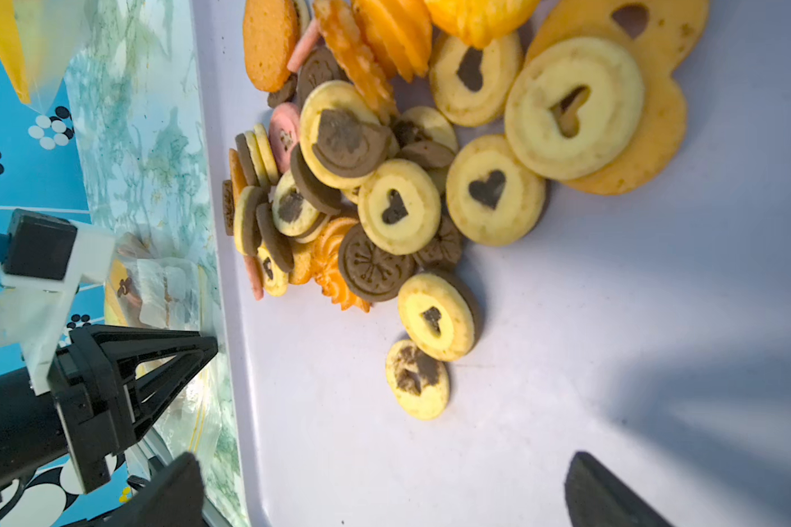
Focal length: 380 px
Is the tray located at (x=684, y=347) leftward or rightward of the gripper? Confirmed: right.
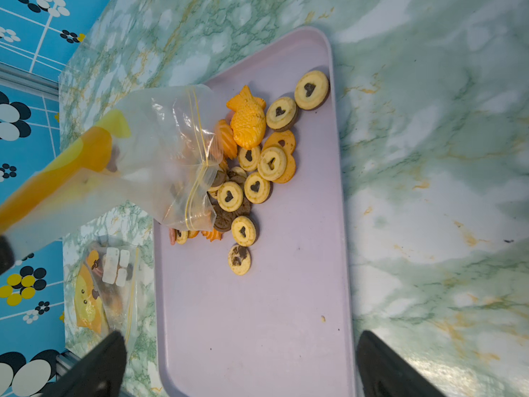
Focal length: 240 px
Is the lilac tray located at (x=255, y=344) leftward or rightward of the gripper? Confirmed: right.
